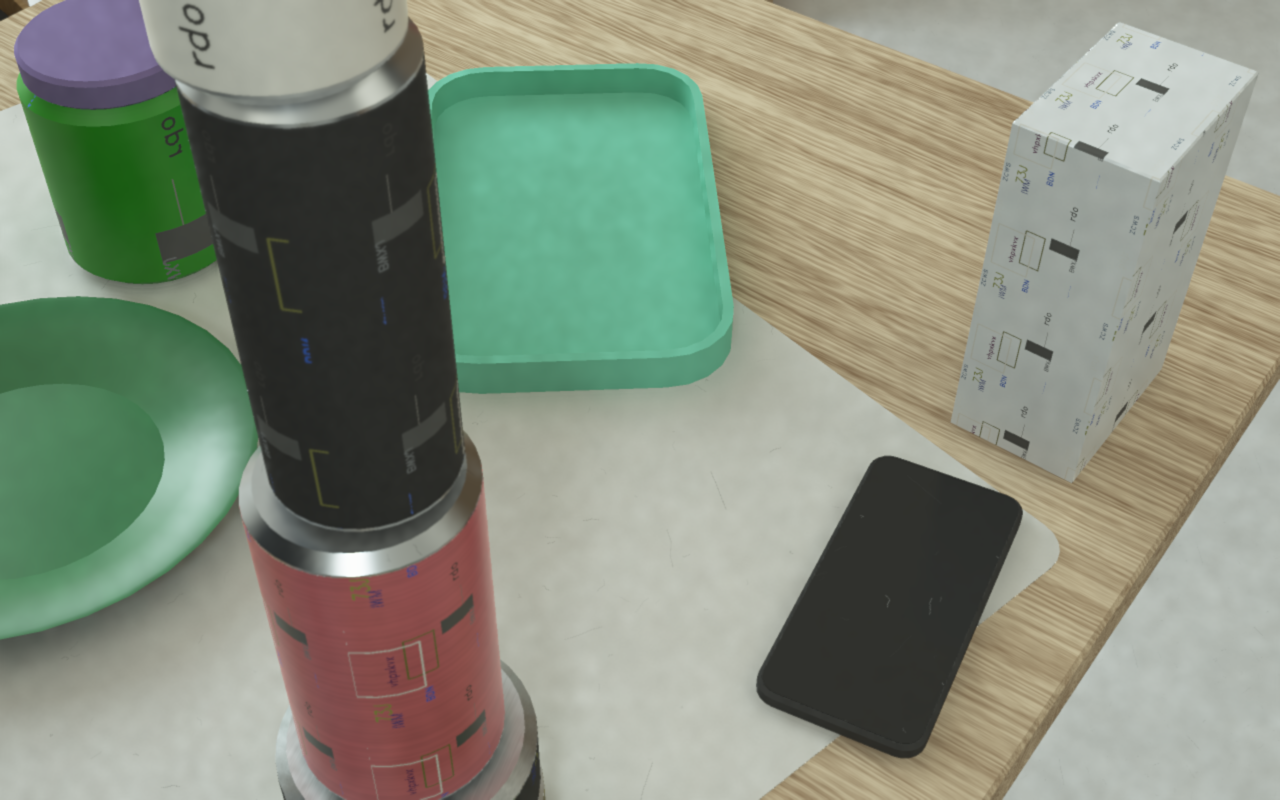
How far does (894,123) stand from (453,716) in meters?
0.522

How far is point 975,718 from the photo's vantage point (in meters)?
0.602

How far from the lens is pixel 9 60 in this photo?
36.25 inches

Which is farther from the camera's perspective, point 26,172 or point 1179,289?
point 26,172

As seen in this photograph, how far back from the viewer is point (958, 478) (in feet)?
2.226

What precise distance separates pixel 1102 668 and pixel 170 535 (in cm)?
112.6

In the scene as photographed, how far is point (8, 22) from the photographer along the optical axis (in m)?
0.950

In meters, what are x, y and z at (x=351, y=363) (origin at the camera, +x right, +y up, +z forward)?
(-0.067, 0.008, 0.367)

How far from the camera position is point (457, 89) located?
0.881 metres

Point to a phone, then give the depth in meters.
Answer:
[891,606], 0.629 meters

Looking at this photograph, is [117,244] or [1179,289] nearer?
[1179,289]

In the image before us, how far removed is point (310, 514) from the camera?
407mm

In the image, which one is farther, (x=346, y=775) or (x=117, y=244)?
(x=117, y=244)

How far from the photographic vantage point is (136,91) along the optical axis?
703 millimetres

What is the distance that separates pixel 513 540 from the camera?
66.3 centimetres

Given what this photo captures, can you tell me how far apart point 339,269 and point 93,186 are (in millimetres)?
430

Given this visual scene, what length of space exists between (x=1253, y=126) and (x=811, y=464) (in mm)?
1745

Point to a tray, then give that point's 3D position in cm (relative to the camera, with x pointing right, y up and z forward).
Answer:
(580,228), at (-3.0, 8.8, 80.7)

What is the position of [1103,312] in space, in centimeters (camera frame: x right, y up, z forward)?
(18.3, 3.5, 62.4)
